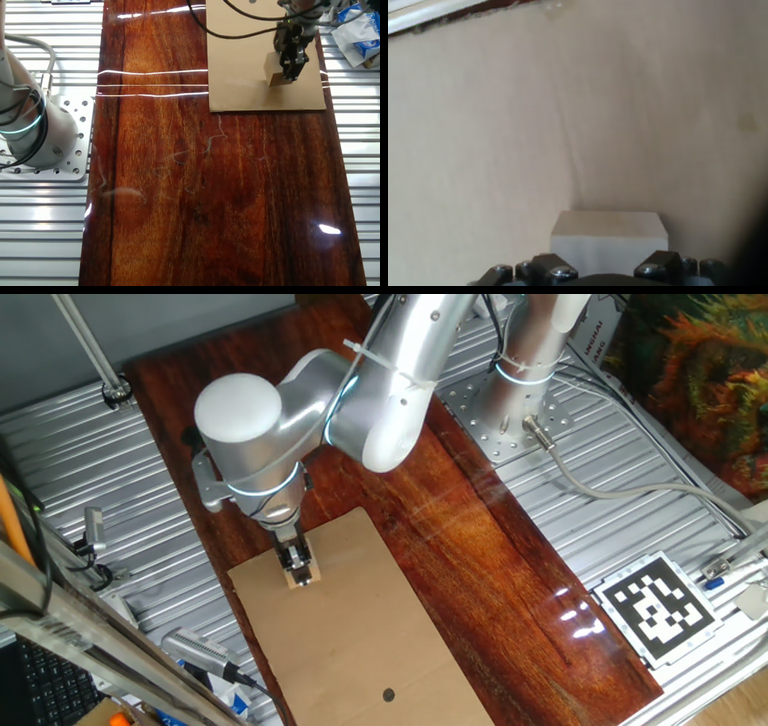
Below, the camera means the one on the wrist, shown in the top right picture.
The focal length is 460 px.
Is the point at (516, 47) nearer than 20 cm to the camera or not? No
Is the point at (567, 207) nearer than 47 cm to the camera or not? Yes
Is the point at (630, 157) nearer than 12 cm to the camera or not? No
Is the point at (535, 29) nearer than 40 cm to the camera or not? Yes
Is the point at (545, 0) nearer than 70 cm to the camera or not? Yes
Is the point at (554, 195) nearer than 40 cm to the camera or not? Yes
